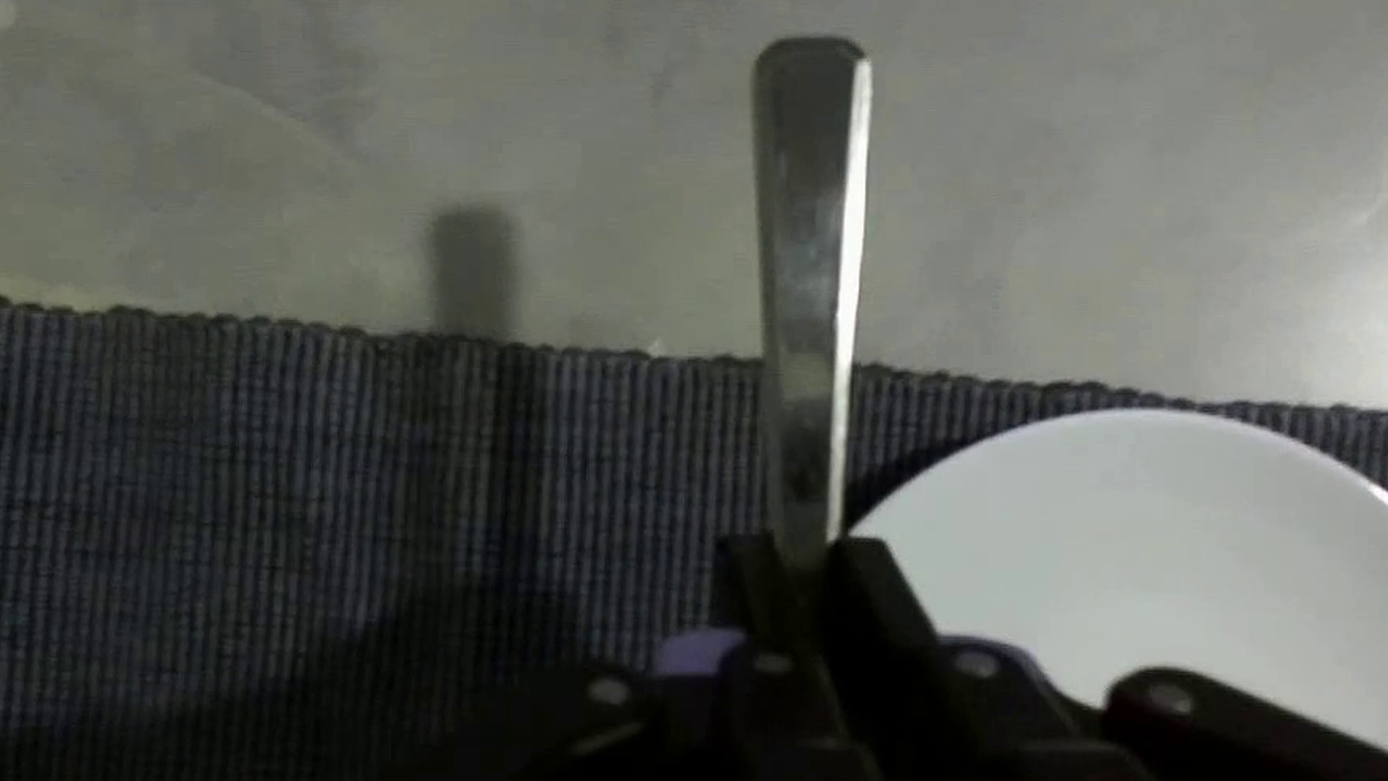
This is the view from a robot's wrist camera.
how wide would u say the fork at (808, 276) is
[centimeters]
1.3 centimeters.
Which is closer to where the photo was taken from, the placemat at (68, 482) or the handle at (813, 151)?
The handle.
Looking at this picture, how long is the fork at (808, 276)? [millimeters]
75 millimeters.
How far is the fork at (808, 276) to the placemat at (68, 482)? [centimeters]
14.3 centimeters.
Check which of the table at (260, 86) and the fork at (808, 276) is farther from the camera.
The table.
